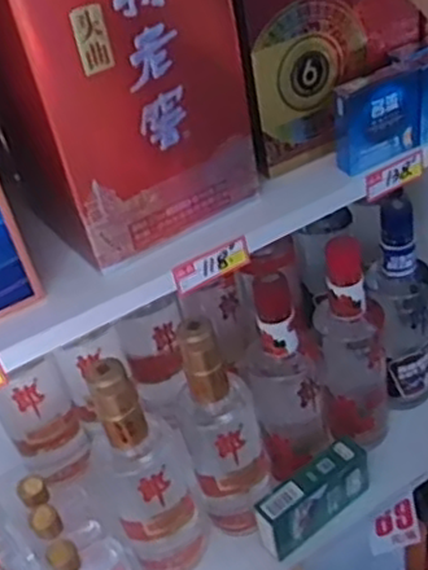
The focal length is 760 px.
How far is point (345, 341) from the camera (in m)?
0.742
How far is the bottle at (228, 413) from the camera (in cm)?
69.8
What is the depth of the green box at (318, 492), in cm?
75.2
